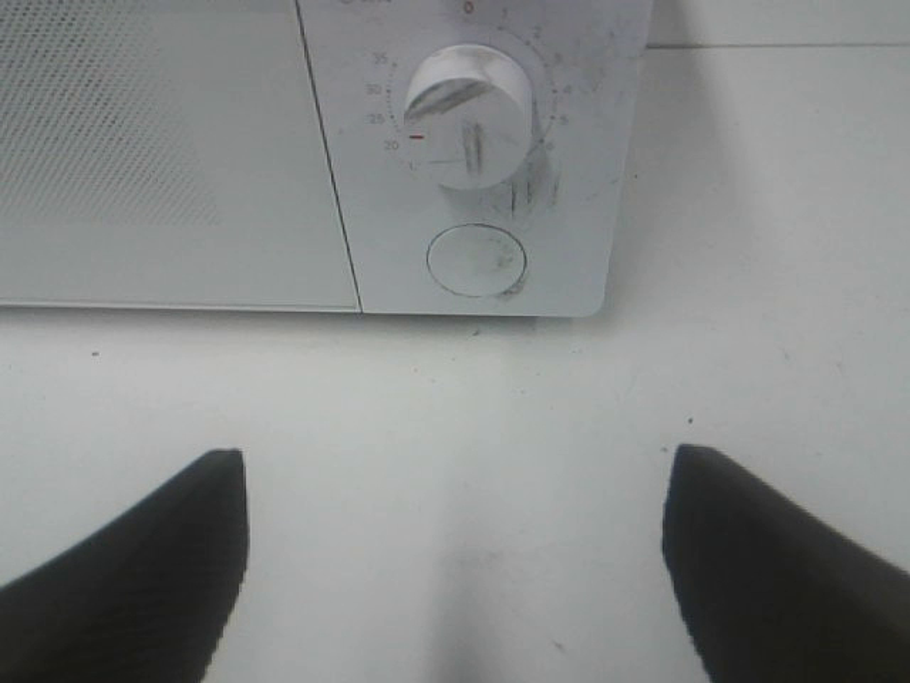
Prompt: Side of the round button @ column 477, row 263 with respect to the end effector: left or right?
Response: Right.

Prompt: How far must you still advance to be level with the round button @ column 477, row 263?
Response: 142 mm.

